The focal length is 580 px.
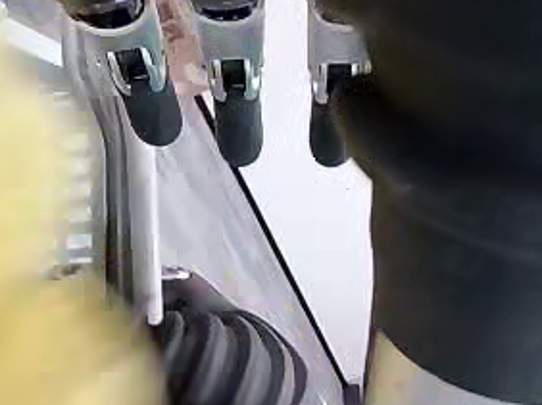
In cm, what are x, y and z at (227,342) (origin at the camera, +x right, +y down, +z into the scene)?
(-1.0, 3.2, 13.0)

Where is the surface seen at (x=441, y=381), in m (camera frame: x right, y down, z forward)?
(0.020, 0.021, 0.066)

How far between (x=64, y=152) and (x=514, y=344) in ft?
0.407

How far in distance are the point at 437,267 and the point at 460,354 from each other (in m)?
0.011

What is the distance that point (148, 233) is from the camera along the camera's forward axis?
16.1 cm

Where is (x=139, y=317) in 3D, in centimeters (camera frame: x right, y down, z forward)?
(-3.5, 3.0, 15.2)

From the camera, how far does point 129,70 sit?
0.492ft

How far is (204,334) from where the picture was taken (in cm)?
13.1

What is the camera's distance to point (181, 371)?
0.417ft

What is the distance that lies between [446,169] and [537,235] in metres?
0.011

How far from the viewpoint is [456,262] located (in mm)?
60

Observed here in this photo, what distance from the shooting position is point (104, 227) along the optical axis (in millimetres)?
160

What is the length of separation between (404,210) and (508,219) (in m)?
0.011

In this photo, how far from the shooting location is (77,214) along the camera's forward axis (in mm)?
159

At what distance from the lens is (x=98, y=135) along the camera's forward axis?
163 millimetres

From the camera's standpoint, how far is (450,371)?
65 mm

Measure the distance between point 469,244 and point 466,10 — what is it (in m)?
0.021
